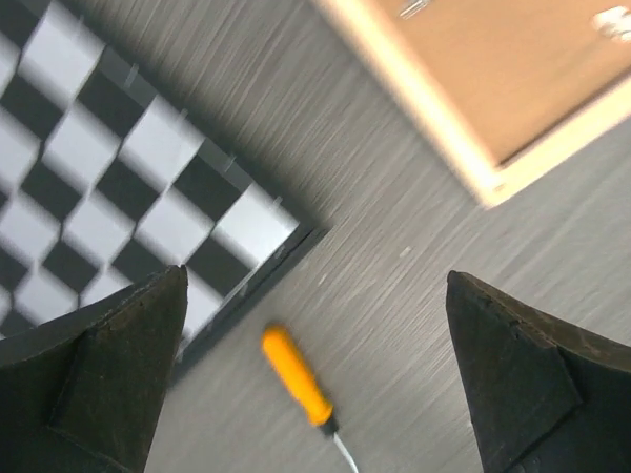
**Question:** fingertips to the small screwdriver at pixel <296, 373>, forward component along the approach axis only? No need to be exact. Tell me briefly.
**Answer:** 4 centimeters.

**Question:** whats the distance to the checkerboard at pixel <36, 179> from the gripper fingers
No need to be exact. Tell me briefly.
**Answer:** Around 22 centimeters to the checkerboard at pixel <36, 179>.

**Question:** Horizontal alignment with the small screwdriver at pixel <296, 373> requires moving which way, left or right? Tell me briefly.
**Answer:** I'm going with left.

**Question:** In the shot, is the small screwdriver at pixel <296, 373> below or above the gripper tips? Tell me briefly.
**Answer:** The small screwdriver at pixel <296, 373> appears below the gripper tips in the shot.

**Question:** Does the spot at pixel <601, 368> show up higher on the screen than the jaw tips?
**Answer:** No.

